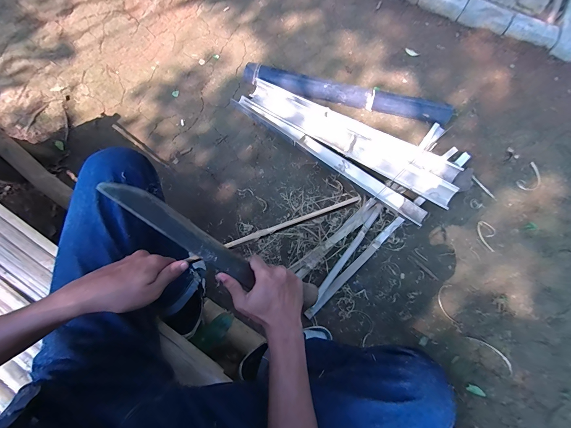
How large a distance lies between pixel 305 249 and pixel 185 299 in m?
0.479

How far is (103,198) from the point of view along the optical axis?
44.5 centimetres

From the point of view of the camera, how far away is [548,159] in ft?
3.824

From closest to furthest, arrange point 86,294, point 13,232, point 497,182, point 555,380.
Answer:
point 86,294
point 13,232
point 555,380
point 497,182

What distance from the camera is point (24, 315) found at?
291 mm

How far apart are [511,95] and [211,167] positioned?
4.521 ft

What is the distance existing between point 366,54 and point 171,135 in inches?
39.29

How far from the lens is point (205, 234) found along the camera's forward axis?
389 millimetres

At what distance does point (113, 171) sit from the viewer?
18.22 inches

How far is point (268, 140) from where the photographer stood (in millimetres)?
1199

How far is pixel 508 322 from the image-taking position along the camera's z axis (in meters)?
0.982

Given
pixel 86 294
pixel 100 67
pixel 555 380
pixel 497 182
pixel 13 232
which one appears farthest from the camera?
pixel 100 67

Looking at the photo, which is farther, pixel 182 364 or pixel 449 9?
pixel 449 9

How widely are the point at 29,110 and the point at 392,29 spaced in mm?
1715

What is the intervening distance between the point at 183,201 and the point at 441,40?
143.7 cm

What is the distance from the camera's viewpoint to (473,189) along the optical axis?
3.633 feet

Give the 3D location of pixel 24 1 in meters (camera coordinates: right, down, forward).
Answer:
(-1.288, -1.050, 1.376)

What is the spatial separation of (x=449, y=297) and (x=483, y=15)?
134.9 centimetres

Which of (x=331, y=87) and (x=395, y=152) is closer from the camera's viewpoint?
(x=395, y=152)

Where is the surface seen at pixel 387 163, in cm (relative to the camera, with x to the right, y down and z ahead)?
(39.9, -19.8, 109.2)

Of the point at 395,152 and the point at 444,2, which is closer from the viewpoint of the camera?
the point at 395,152

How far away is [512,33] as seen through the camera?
1.326 m

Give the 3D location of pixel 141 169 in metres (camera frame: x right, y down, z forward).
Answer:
(-0.252, -0.078, 0.487)
